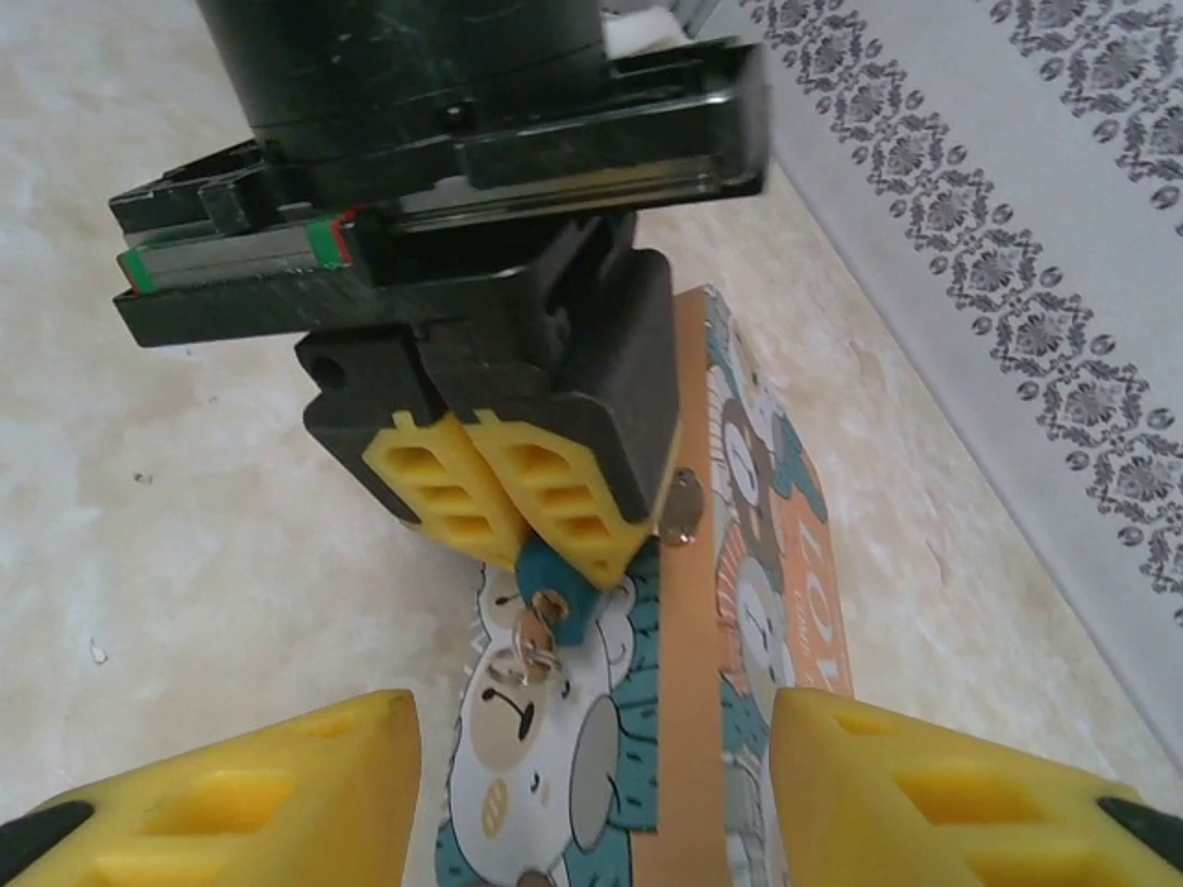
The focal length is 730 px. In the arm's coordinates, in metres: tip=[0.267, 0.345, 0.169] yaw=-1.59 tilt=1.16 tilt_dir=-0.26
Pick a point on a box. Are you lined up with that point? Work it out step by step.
Box: at (618, 775)
Where the gripper would land if lowered straight down: (321, 874)
Error right in the picture ≈ 0.030 m
Error up in the picture ≈ 0.007 m
Picture right, in the arm's axes = (cos(yaw), sin(yaw)) = (cos(-1.59), sin(-1.59)) = (-0.019, -1.000)
Picture up, in the arm's axes = (-sin(yaw), cos(yaw)) = (1.000, -0.019)
Move = error right × picture right + error up × picture up = 0.030 × (-0.019, -1.000) + 0.007 × (1.000, -0.019) = (0.006, -0.030) m
Target = tip + move = (0.267, 0.345) + (0.006, -0.030) = (0.273, 0.315) m
Length of the move = √(0.006² + (-0.030)²) = 0.031 m
Lined up (within 0.02 m)? 0.031 ≥ 0.02, so no
